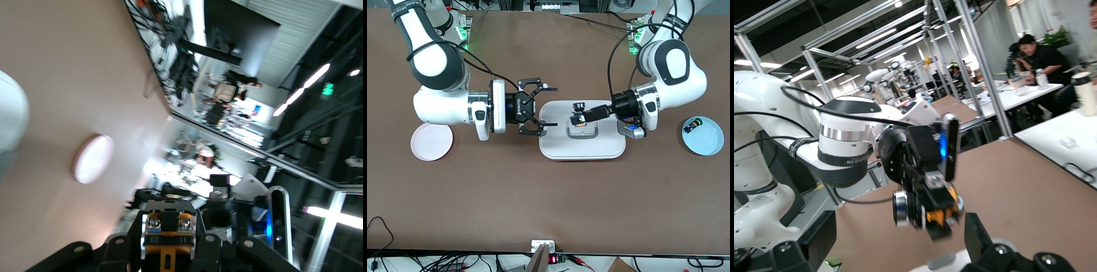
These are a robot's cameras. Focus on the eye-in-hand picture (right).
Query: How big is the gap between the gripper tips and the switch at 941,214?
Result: 0.131 metres
